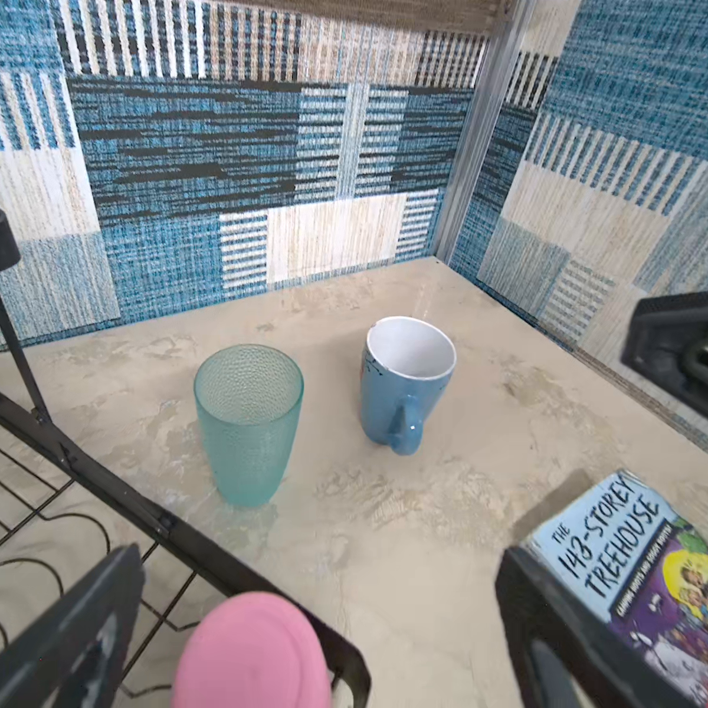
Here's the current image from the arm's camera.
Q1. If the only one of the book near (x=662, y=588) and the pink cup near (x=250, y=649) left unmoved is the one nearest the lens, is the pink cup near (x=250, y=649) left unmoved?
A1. yes

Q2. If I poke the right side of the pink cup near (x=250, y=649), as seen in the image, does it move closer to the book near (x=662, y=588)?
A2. no

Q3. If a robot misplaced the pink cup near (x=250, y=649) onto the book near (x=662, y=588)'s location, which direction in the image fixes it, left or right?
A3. left

